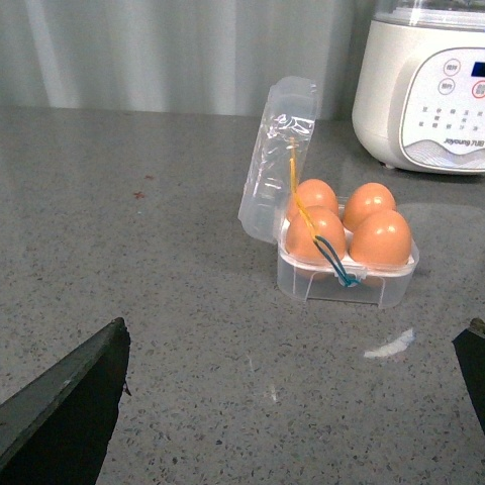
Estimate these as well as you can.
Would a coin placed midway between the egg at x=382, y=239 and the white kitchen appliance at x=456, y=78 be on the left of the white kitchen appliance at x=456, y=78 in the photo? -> yes
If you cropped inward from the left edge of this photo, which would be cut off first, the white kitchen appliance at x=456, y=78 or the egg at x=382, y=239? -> the egg
